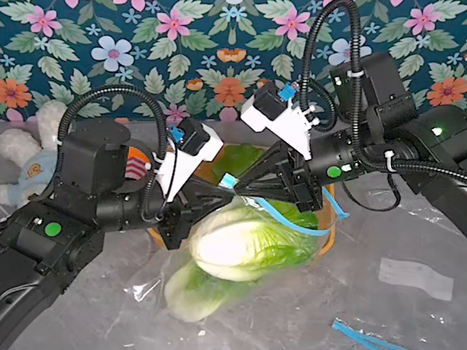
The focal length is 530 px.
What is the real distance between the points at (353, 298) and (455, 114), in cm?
51.6
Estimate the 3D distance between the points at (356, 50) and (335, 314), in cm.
55.2
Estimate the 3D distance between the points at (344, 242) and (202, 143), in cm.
55.7
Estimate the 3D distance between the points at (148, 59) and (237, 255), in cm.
56.7
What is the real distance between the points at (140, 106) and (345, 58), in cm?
46.8
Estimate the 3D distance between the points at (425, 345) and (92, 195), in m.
0.663
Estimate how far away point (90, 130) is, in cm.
54.5
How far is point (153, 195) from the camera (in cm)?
59.7
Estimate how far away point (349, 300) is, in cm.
94.8
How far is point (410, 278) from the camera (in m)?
0.981
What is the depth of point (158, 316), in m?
0.937
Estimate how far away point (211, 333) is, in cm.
91.6
